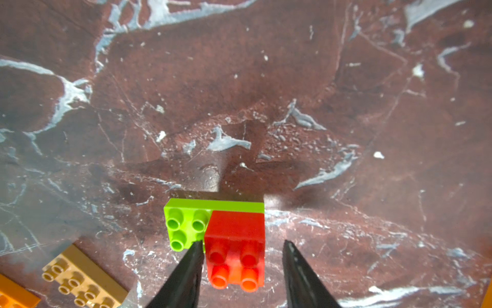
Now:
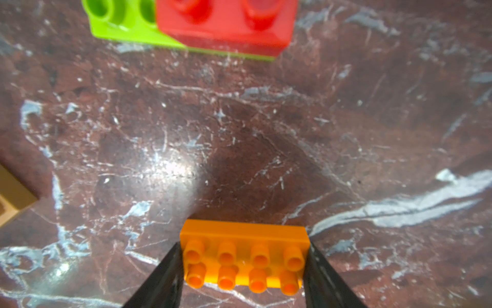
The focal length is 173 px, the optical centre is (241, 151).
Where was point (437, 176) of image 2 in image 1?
[369, 289]
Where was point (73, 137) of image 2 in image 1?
[151, 265]
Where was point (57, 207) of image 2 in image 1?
[138, 296]
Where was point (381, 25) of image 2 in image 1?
[318, 224]
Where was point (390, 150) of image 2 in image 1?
[336, 276]
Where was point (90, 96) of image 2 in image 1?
[161, 249]
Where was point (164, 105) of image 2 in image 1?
hidden
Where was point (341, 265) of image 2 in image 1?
out of view
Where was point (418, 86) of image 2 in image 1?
[345, 249]
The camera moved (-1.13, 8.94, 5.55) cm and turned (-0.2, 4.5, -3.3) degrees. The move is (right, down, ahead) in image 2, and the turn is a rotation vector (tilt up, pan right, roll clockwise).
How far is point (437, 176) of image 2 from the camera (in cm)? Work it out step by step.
Match in image 1: (369, 289)
Lens distortion: small, but non-square pixels can throw off triangulation
Estimated depth ≈ 8.0 cm
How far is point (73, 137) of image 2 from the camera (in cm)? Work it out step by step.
Match in image 1: (151, 265)
Lens distortion: small, but non-square pixels can throw off triangulation
Estimated depth ≈ 8.2 cm
